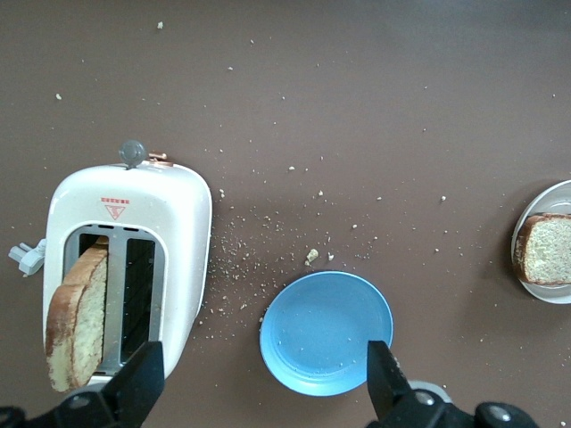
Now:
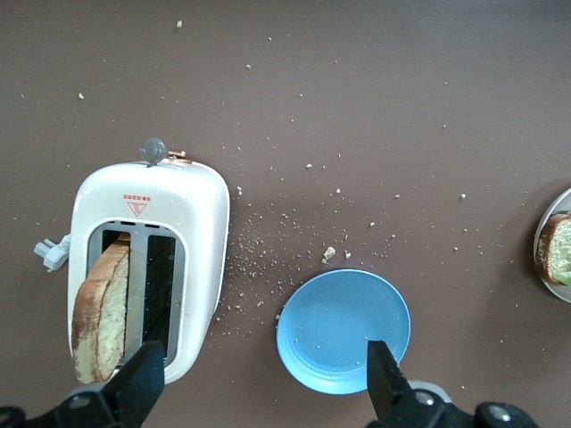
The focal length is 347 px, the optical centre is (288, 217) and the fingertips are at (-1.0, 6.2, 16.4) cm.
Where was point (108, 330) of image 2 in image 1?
[85, 336]
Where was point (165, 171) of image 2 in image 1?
[144, 174]
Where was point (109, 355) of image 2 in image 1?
[86, 361]
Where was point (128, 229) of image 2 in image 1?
[107, 233]
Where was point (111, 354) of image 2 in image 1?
[88, 360]
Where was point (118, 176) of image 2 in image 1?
[95, 179]
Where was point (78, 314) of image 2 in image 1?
[52, 320]
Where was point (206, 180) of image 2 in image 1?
[187, 183]
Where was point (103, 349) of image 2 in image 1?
[79, 355]
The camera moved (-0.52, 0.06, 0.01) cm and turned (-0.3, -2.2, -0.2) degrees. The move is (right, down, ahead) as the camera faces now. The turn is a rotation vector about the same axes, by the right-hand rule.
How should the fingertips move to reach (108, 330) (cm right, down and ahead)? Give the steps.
In image 1: (85, 336)
Lens distortion: small
With the camera's turn undone = (85, 336) rotated by (0.3, 2.2, 0.2) degrees = (102, 331)
Shift in x = 102 - 108 = -6 px, too small to triangulate
Depth: about 29.5 cm
Right of the camera: about -15.5 cm
Down from the camera: about 9.7 cm
Offset = (right, down, depth) - fingertips = (-15.5, 9.7, 29.5) - (-1.0, 6.2, 16.4) = (-14.5, 3.5, 13.1) cm
Would closing now pinch that exact spot? no
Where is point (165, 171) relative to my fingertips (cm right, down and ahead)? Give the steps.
In image 1: (144, 174)
Lens distortion: small
With the camera's turn undone = (144, 174) rotated by (0.3, 2.2, 0.2) degrees = (159, 172)
Shift in x = 159 - 165 = -6 px, too small to triangulate
Depth: about 32.0 cm
Right of the camera = (x - centre x) * depth / focal length = (165 - 288) * 32.0 / 347 = -11.3 cm
Down from the camera = (y - centre y) * depth / focal length = (171 - 217) * 32.0 / 347 = -4.2 cm
Offset = (right, down, depth) - fingertips = (-11.3, -4.2, 32.0) - (-1.0, 6.2, 16.4) = (-10.3, -10.4, 15.6) cm
Would closing now pinch that exact spot? no
